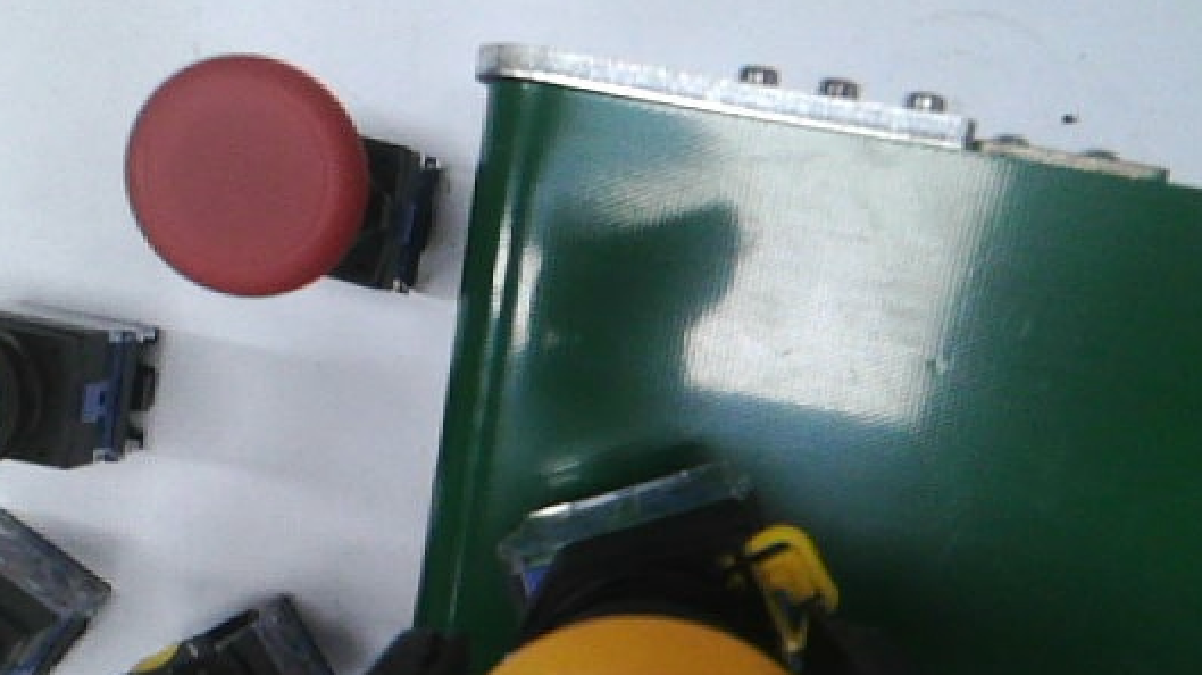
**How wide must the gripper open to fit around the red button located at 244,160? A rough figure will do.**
4 cm.

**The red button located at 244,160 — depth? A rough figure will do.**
18 cm.

